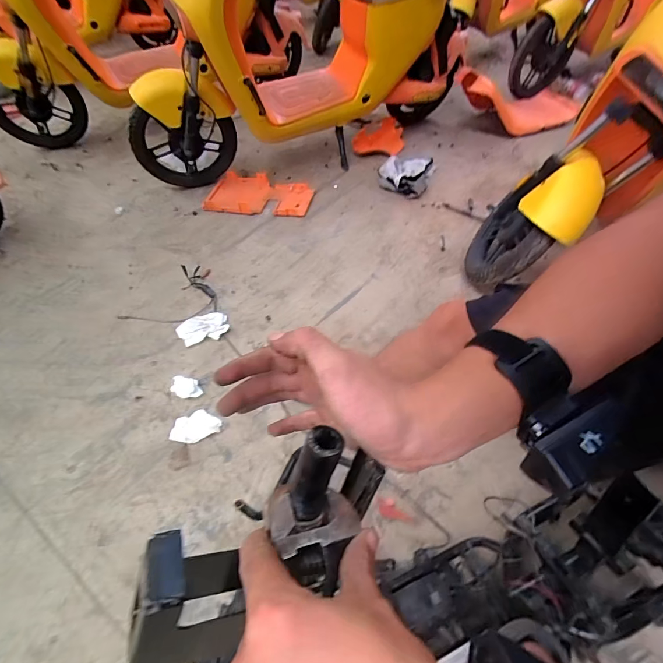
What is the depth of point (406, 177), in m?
1.549
